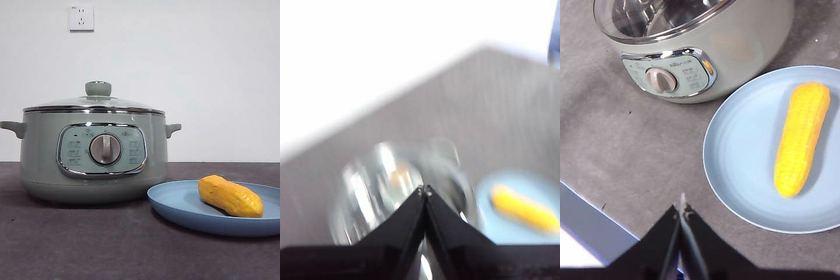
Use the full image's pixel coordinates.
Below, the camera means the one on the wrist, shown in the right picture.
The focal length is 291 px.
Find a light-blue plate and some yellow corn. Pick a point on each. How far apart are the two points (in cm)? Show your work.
Light-blue plate: pixel (741, 129), depth ≈ 37.4 cm
Yellow corn: pixel (802, 137), depth ≈ 29.9 cm
Difference in the image plane ≈ 4.9 cm
Depth difference = 37.4 − 29.9 = 7.5 cm
Distance = √(difference in the image plane² + depth difference²) = √(4.9² + 7.5²) = 9.0 cm
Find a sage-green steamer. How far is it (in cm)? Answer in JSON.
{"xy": [728, 39], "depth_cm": 31.7}
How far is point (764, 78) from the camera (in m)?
0.369
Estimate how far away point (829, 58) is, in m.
0.372
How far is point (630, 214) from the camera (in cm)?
39.2
